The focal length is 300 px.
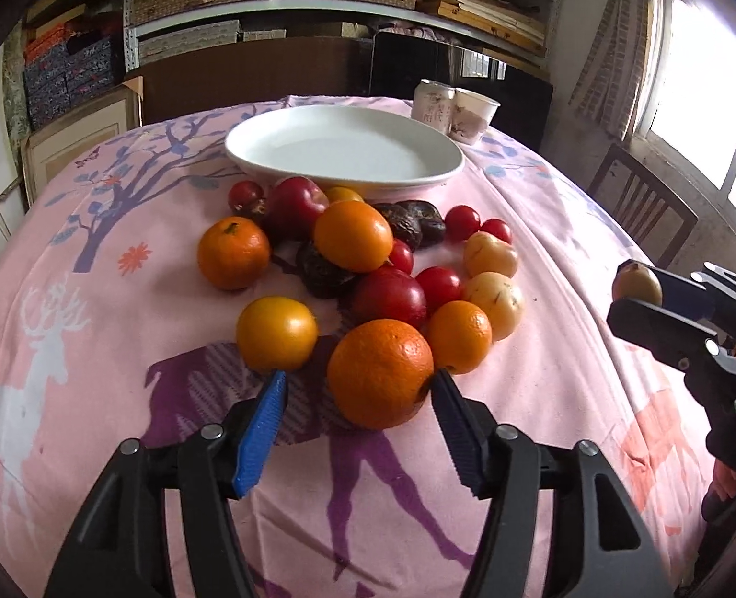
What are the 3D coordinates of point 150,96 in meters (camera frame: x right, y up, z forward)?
(-0.780, 0.746, 0.653)

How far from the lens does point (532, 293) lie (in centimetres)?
20.5

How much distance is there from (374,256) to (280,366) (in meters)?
0.069

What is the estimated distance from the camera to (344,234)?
0.140 m

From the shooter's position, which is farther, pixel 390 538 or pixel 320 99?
pixel 320 99

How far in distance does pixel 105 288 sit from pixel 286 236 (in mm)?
147

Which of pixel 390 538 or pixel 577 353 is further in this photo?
pixel 577 353

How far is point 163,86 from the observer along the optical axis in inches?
25.90

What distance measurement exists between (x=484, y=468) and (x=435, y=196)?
261mm

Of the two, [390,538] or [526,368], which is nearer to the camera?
[390,538]

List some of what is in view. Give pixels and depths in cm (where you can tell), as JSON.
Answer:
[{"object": "small green-brown fruit", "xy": [636, 283]}, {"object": "empty white plate", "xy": [343, 154], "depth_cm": 30.8}, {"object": "wooden chair", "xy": [645, 211]}, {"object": "large orange", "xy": [379, 372], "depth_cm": 10.6}]

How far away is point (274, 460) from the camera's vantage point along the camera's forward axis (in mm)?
113

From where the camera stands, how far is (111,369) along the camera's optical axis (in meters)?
0.120

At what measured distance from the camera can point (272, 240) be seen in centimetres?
18.3

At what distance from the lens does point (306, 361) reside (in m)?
0.134

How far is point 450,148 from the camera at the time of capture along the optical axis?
0.997ft

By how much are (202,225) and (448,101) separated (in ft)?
1.239

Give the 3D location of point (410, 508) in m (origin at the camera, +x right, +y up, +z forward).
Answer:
(0.020, -0.092, 0.106)
